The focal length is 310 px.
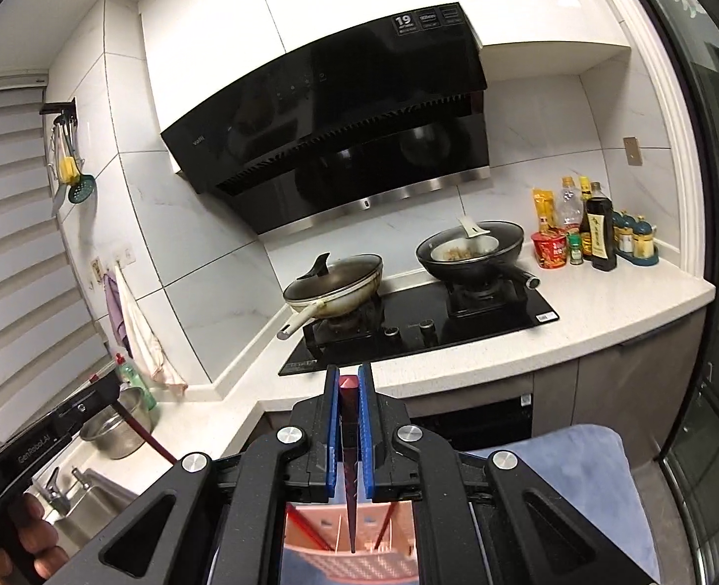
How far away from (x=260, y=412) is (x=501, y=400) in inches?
23.60

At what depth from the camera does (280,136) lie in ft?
2.383

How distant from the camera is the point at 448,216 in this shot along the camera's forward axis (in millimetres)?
1059

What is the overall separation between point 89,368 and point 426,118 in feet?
4.517

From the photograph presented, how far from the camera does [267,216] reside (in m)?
1.063

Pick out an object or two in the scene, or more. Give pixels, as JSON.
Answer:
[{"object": "blue-grey mat", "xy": [590, 467]}]

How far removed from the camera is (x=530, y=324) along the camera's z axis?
2.121 feet

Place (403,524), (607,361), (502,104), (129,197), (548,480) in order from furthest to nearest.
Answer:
(502,104)
(129,197)
(607,361)
(548,480)
(403,524)

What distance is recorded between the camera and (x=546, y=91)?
0.801 meters

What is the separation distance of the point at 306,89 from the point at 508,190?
766mm

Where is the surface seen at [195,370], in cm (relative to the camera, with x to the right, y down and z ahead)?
(-46.6, 22.1, 76.5)

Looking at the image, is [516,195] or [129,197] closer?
[129,197]

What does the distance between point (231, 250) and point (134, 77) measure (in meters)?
0.731

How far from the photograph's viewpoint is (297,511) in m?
0.299

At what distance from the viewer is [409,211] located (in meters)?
1.081

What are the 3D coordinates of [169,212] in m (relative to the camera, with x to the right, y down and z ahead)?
(-0.545, -0.232, 0.740)

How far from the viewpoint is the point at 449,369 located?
62.3 cm

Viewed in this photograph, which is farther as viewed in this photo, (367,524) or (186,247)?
(186,247)
